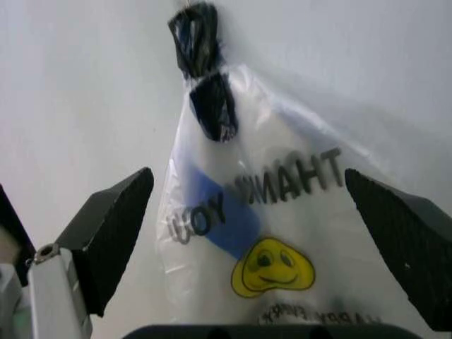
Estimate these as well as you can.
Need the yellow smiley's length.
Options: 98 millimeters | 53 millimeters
98 millimeters

